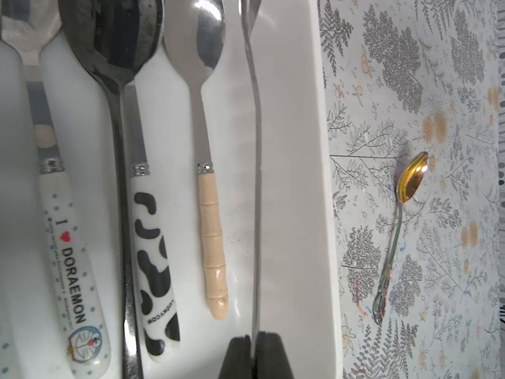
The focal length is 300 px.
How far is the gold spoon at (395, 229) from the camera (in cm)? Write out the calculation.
Real size ~ 14.9 cm
Edges: (372, 310), (418, 154)
Apparent size = sqrt((418 - 372)**2 + (310 - 154)**2) = 163 px
Depth = focal length * real size / apparent size = 300 * 14.9 / 163 = 27.4 cm
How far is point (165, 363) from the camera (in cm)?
15.1
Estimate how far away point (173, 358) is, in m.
0.154
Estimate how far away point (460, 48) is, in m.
0.442
